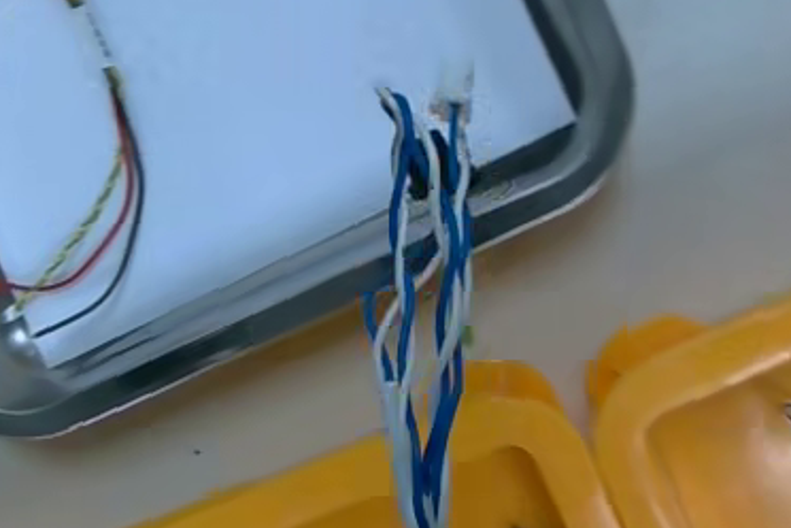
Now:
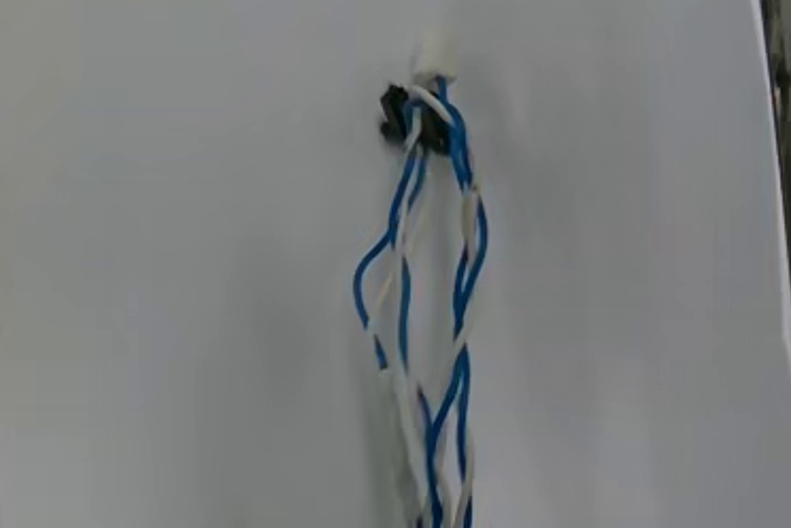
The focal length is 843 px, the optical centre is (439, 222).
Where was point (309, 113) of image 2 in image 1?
out of view
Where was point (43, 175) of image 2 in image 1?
out of view
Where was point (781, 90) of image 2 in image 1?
out of view
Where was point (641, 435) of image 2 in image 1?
out of view
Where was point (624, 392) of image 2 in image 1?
out of view
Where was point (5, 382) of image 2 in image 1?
out of view
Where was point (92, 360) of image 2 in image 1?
out of view
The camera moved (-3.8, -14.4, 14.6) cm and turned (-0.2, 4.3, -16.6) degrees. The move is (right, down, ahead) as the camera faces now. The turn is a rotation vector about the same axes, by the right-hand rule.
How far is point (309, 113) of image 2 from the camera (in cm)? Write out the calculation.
Same point in image 1: out of view, so can't triangulate
Depth by eye: about 13.3 cm
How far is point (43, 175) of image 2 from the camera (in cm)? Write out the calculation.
Same point in image 1: out of view, so can't triangulate
Depth by eye: about 13.4 cm
